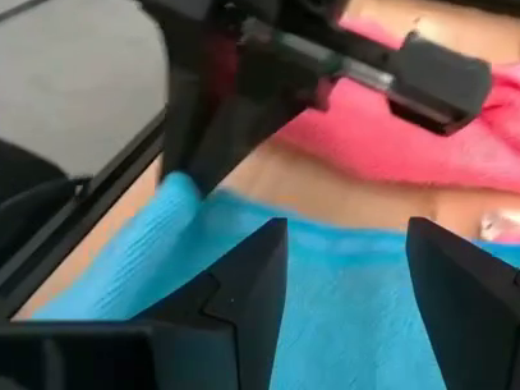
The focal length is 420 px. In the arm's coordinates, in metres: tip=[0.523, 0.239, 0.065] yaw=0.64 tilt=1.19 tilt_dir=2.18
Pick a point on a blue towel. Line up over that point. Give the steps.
Blue towel: at (353, 339)
Where the gripper would land: (329, 350)
Gap right in the image ≈ 0.009 m
Gap up in the image ≈ 0.004 m
Image right, in the arm's axes = (cos(yaw), sin(yaw)) = (cos(0.64), sin(0.64)) = (0.802, 0.597)
Image up, in the arm's axes = (-sin(yaw), cos(yaw)) = (-0.597, 0.802)
Move = gap right × image right + gap up × image up = 0.009 × (0.802, 0.597) + 0.004 × (-0.597, 0.802) = (0.005, 0.009) m
Target = tip + move = (0.523, 0.239) + (0.005, 0.009) = (0.528, 0.248) m
Length of the move = √(0.005² + 0.009²) = 0.010 m
Lined up before the move (within 0.02 m)? 0.010 < 0.02, so yes
